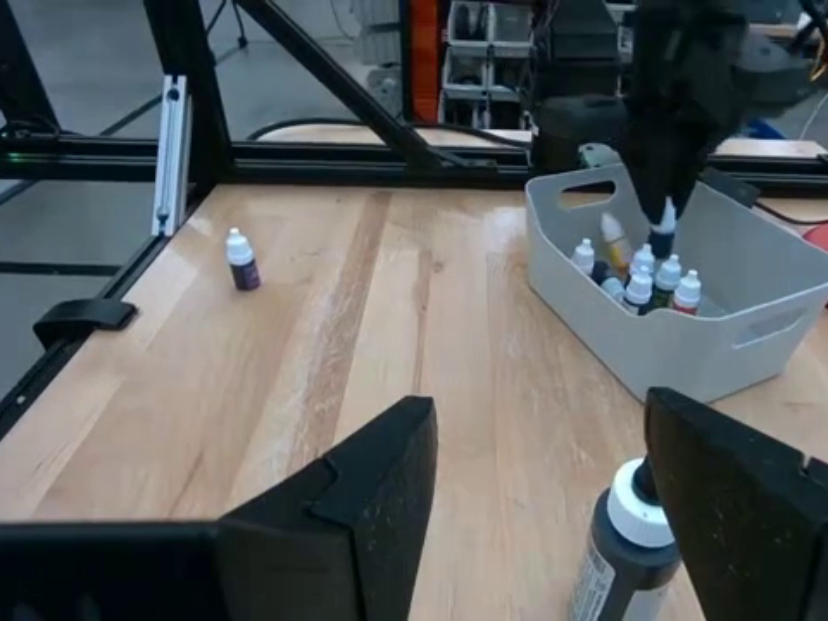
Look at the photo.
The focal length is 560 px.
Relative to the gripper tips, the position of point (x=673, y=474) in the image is lower.
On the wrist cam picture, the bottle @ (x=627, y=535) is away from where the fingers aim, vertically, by 0.083 metres down.
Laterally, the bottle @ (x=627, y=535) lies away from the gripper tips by 0.036 metres to the right.
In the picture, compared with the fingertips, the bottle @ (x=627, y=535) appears lower.
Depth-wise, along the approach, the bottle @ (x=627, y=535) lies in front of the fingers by 0.056 metres.
